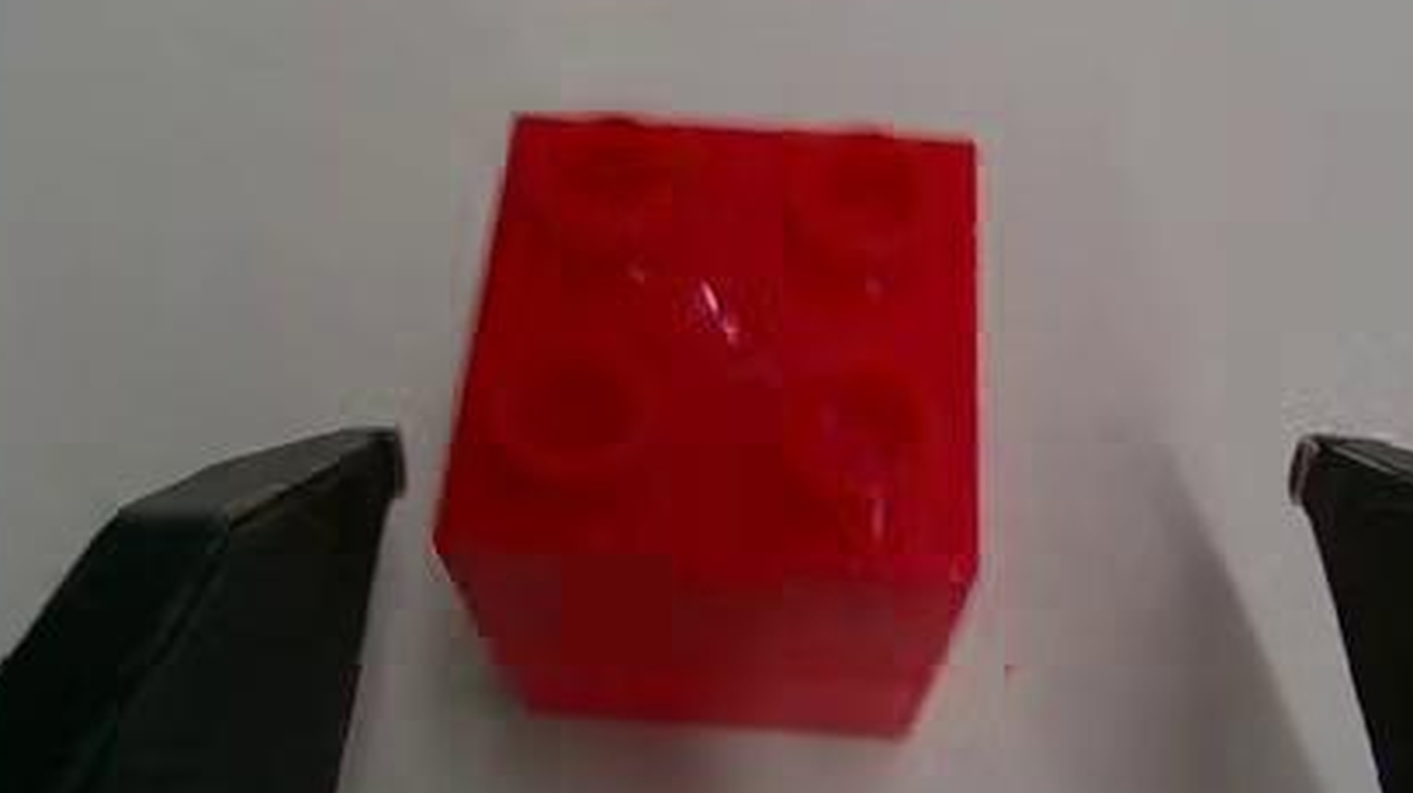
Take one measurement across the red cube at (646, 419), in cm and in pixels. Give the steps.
Actual span ≈ 3.2 cm
Edge pixels: (459, 408), (977, 441)
Span in pixels = √((977 − 459)² + (441 − 408)²) = 519 px
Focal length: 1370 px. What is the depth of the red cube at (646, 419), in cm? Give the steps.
Distance from the camera = focal length × actual span / span in pixels = 1370 × 3.2 / 519 = 8.4 cm
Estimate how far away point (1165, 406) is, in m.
0.125
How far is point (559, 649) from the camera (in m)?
0.096
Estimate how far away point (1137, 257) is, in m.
0.132
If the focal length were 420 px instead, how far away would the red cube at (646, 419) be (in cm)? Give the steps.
Distance from the camera = focal length × actual span / span in pixels = 420 × 3.2 / 519 = 2.6 cm
